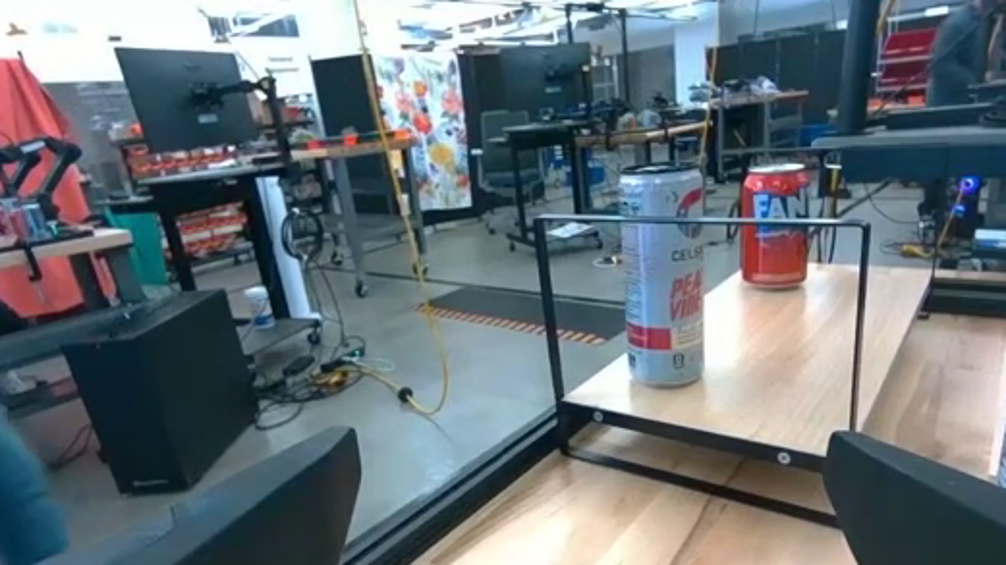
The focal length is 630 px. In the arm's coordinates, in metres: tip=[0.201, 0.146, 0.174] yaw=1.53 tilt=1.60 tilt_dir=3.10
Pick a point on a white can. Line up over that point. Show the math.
White can: pixel (663, 186)
Spot straight below the gripper: below the picture
Offset right in the picture ≈ 0.071 m
Offset up in the picture ≈ 0.324 m
Picture right, in the arm's axes = (cos(yaw), sin(yaw)) = (cos(1.53), sin(1.53)) = (0.041, 0.999)
Picture up, in the arm's axes = (-sin(yaw), cos(yaw)) = (-0.999, 0.041)
Move = offset right · picture right + offset up · picture up = 0.071 · (0.041, 0.999) + 0.324 · (-0.999, 0.041) = (-0.321, 0.084) m
Goal = tip + move = (0.201, 0.146) + (-0.321, 0.084) = (-0.120, 0.230) m
Distance to move = √((-0.321)² + 0.084²) = 0.332 m
Lined up before moving (within 0.02 m)? 0.332 ≥ 0.02, so no
